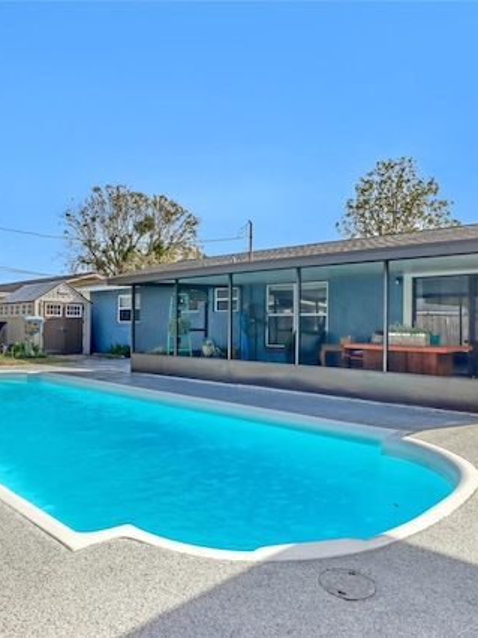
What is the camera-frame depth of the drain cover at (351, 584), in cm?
249.2
